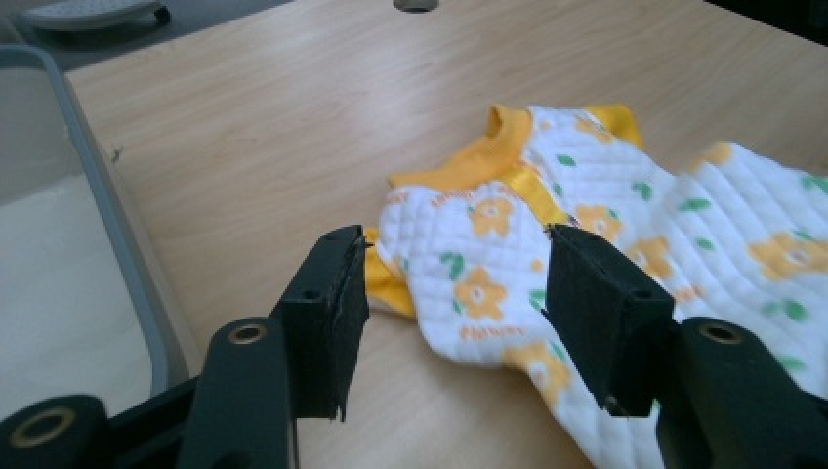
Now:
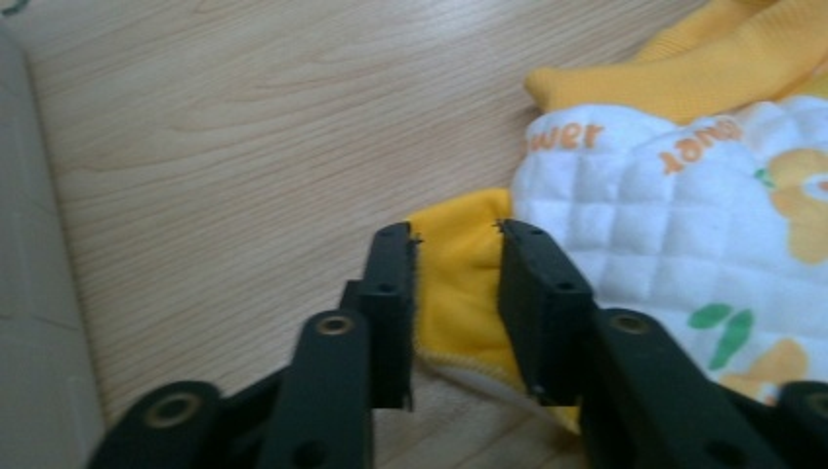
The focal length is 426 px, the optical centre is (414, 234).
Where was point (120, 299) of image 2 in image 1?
[191, 294]
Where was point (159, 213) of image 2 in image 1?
[207, 254]
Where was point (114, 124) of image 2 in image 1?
[178, 214]
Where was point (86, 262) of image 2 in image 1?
[171, 279]
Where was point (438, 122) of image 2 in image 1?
[348, 202]
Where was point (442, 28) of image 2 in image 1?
[350, 158]
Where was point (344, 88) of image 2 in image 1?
[301, 189]
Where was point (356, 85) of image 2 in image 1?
[307, 187]
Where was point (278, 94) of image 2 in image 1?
[266, 194]
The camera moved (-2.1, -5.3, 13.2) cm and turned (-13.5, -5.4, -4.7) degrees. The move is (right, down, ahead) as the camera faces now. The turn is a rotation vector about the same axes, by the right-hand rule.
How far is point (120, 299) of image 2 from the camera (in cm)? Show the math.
In image 1: (191, 294)
Lens distortion: small
Without the rotation = (191, 294) rotated by (13.5, 5.4, 4.7) degrees = (240, 177)
Parallax in y = 177 - 299 = -122 px
Pixels from centre = 177 - 234 = -57 px
Depth = (focal length × move down - pixels from centre × move ahead) / parallax = (426 × (-5.3) - (-57) × 13.2) / (-122) = (-2257.8 - (-752.4)) / (-122) = -1505.4 / (-122) = 12.3 cm
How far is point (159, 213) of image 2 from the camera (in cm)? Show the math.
In image 1: (207, 254)
Lens distortion: small
Without the rotation = (207, 254) rotated by (13.5, 5.4, 4.7) degrees = (254, 139)
Parallax in x = 254 - 159 = 95 px
Pixels from centre = 254 - 414 = -160 px
Depth = (focal length × move right - pixels from centre × move ahead) / parallax = (426 × (-2.1) - (-160) × 13.2) / 95 = (-894.6 - (-2112)) / 95 = 1217.4 / 95 = 12.8 cm
